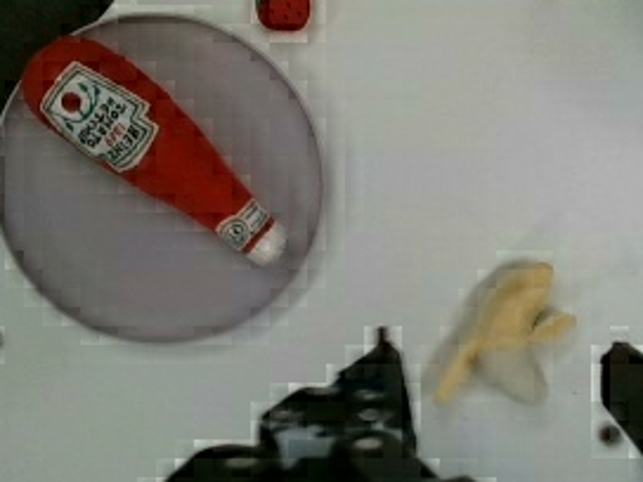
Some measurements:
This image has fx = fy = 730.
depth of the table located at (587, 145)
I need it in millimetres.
approximately 559 millimetres
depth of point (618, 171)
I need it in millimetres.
approximately 559 millimetres
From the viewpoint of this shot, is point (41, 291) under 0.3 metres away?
no
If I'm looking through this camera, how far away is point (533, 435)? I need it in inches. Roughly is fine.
approximately 22 inches
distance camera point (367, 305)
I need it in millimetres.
approximately 562 millimetres
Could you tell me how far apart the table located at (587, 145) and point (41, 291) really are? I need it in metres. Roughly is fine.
approximately 0.43 metres
